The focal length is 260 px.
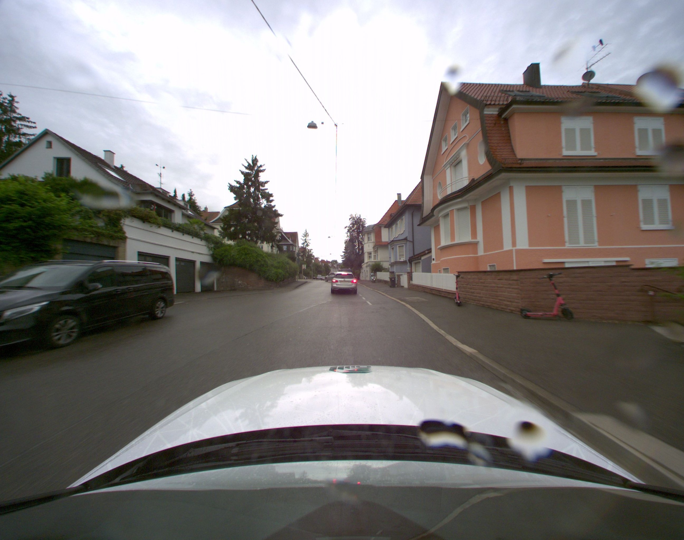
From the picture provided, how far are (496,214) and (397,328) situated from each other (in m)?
8.81

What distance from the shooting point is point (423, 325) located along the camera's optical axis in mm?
6990

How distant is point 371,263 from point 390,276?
18058mm

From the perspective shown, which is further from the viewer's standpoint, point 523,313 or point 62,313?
point 523,313

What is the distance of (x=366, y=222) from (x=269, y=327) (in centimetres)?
4812

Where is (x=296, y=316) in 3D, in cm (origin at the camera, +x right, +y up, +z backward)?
(-168, -158, -848)

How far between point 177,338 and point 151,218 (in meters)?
12.2

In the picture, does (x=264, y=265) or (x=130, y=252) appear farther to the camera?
(x=264, y=265)

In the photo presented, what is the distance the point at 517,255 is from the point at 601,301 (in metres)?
4.48

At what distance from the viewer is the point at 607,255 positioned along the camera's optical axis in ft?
36.0

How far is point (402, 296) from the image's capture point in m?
13.8

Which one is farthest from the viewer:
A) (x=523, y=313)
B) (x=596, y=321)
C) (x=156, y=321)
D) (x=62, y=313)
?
(x=156, y=321)

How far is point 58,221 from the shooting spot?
970 cm

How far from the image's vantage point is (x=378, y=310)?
381 inches

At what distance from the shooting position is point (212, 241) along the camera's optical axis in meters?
22.4

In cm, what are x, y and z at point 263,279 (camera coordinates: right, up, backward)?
(-740, -95, -2263)

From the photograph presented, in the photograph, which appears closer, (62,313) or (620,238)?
(62,313)

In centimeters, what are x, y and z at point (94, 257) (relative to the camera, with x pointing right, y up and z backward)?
(-1124, 48, -1140)

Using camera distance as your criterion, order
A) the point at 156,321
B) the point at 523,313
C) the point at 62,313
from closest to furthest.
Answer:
the point at 62,313
the point at 523,313
the point at 156,321

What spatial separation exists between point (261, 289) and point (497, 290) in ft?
60.2

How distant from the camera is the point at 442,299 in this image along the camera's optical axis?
39.0ft

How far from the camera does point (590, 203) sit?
1113 cm

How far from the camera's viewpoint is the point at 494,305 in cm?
916
